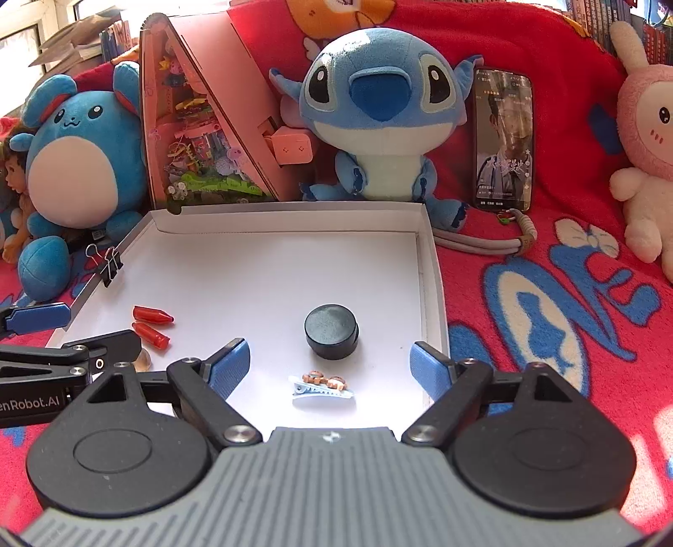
From the camera's viewpoint, on which side of the black puck is the phone not located: left or right?
left
After rotating the image 180 degrees, does the phone appear to the left of the binder clip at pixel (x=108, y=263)?
yes
Which way, right or left in the camera's view, would the binder clip move if kicked on the side turned toward the black puck?
left
